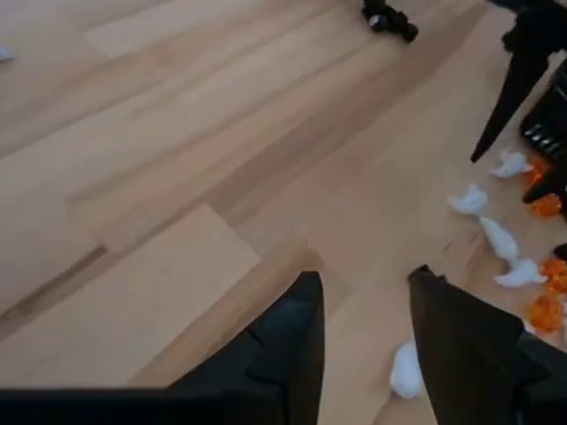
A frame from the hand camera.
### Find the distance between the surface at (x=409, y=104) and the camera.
32.3 cm

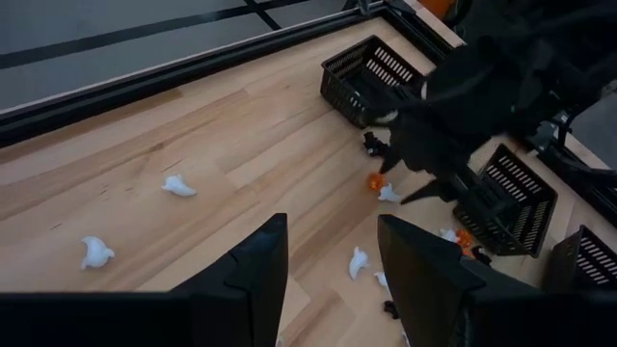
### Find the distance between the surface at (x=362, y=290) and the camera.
33.8 cm

